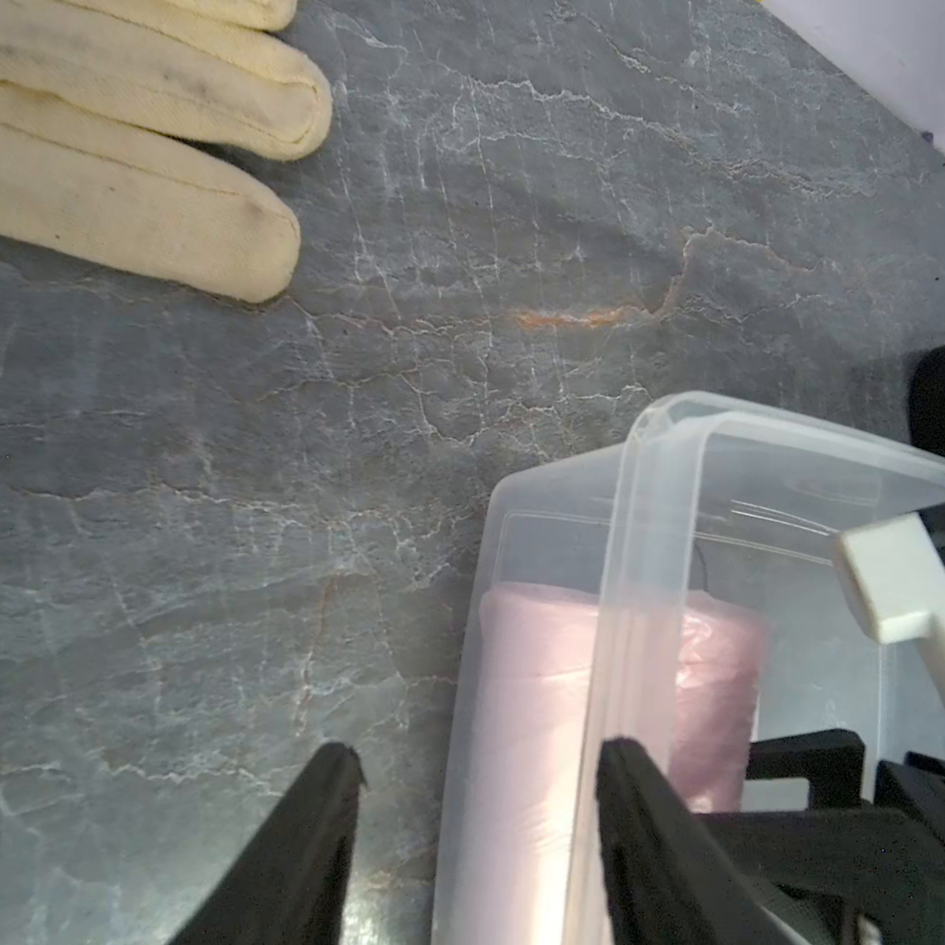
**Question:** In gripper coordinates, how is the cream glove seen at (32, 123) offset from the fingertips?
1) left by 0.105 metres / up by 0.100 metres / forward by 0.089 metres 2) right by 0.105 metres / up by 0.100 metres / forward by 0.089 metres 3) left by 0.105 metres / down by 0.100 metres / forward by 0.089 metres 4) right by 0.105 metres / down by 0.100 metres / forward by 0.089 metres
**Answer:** 1

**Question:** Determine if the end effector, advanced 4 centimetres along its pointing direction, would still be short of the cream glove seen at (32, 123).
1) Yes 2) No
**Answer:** 1

